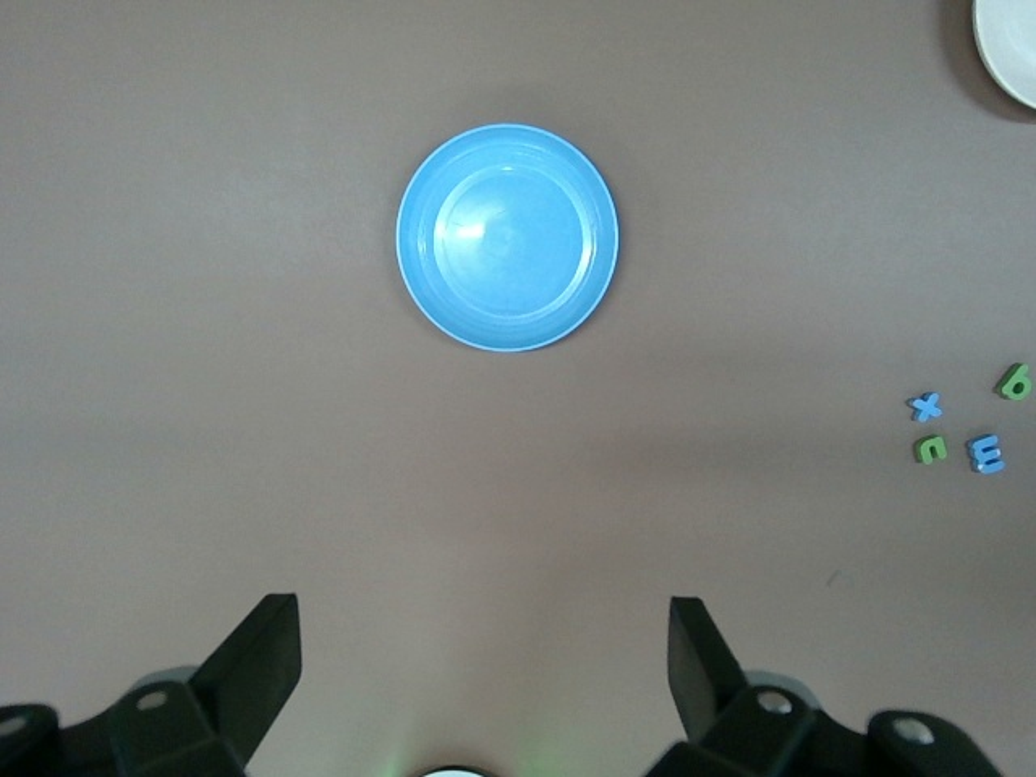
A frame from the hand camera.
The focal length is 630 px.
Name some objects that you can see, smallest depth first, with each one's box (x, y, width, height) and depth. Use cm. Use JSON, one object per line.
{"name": "blue plate", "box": [397, 125, 221, 226], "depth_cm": 57.9}
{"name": "blue letter", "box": [908, 392, 34, 30], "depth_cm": 60.4}
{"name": "blue letter", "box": [968, 434, 37, 40], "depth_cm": 61.0}
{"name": "green letter", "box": [915, 435, 34, 30], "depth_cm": 61.2}

